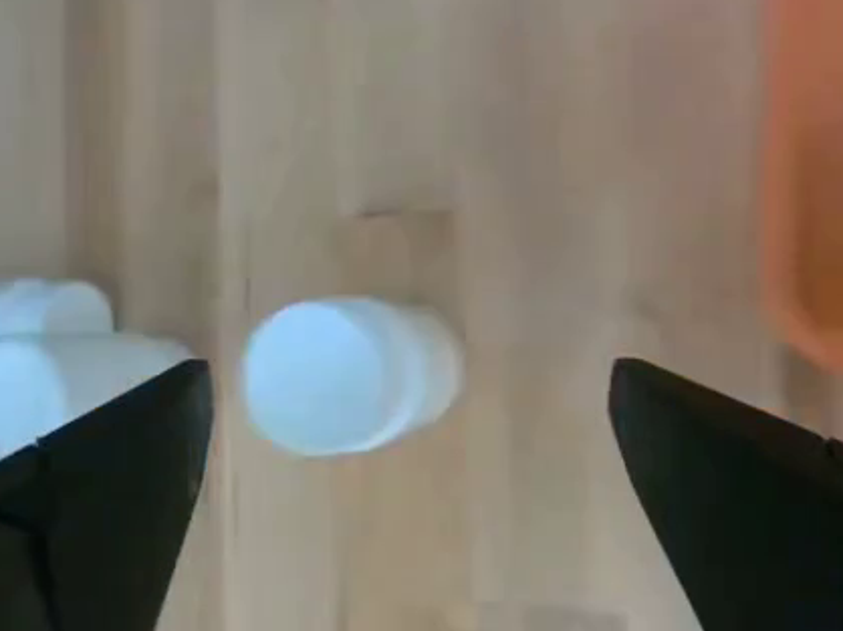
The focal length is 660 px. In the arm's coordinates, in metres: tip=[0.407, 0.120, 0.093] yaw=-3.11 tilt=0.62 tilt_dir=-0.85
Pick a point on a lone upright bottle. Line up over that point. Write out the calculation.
Lone upright bottle: at (337, 375)
Spot straight below the gripper: (535, 374)
Error right in the picture ≈ -0.031 m
Error up in the picture ≈ 0.001 m
Picture right, in the arm's axes = (cos(yaw), sin(yaw)) = (cos(-3.11), sin(-3.11)) = (-1.000, -0.032)
Picture up, in the arm's axes = (-sin(yaw), cos(yaw)) = (0.032, -1.000)
Move = error right × picture right + error up × picture up = -0.031 × (-1.000, -0.032) + 0.001 × (0.032, -1.000) = (0.031, 0.000) m
Target = tip + move = (0.407, 0.120) + (0.031, 0.000) = (0.438, 0.120) m
Length of the move = √(0.031² + 0.000²) = 0.031 m
Lined up before moving (within 0.02 m)? 0.031 ≥ 0.02, so no
